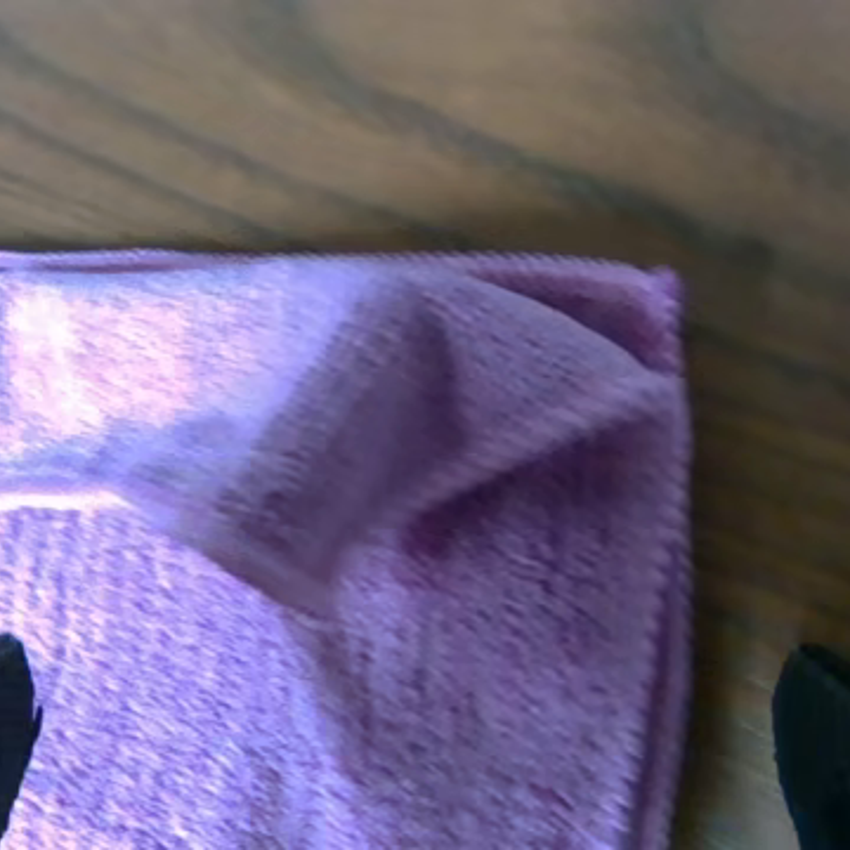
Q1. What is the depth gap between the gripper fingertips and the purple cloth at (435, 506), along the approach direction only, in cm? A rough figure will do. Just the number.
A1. 3

